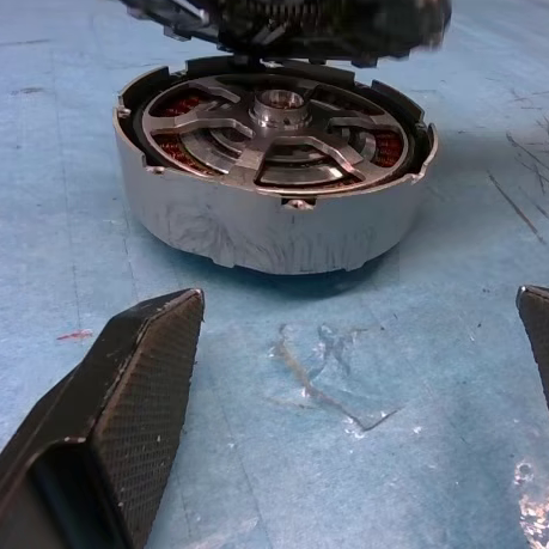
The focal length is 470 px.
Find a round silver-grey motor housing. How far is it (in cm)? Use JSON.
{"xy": [287, 166], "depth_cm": 12.9}
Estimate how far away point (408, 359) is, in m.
0.12
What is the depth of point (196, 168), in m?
0.12
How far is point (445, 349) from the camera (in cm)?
12.5
